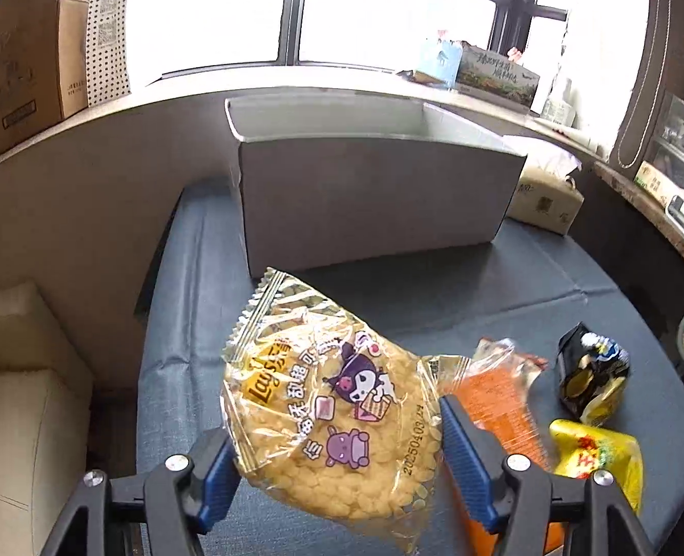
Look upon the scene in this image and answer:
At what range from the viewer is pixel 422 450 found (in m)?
0.091

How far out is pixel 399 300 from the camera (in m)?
0.262

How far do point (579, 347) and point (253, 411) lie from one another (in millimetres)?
234

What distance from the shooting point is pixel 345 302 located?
0.828 feet

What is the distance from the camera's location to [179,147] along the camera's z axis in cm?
37.4

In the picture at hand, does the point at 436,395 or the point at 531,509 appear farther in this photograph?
the point at 436,395

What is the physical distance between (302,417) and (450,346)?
17.3 centimetres

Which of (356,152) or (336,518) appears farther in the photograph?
(356,152)

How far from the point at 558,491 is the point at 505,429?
10.5 centimetres

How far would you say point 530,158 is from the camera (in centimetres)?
39.4

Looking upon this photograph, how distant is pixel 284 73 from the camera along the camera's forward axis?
55.3 cm

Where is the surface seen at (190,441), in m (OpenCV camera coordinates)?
(-0.092, 0.095, 0.153)

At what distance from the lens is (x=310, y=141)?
20.3cm

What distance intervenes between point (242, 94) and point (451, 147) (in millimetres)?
286

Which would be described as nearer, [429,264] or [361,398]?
[361,398]

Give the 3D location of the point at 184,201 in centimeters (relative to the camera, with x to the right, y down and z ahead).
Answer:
(-20.5, -10.6, 36.9)

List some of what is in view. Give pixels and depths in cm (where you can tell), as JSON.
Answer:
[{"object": "white box", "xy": [375, 203], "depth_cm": 26.0}, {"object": "yellow pouch", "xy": [606, 454]}, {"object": "blue tablecloth", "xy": [457, 290], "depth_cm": 28.0}, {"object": "orange pack", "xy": [503, 403], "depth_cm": 15.9}, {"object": "round cracker pack", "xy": [334, 413], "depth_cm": 8.9}, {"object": "black packet", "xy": [591, 372], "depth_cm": 17.4}]

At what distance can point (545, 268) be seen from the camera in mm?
336
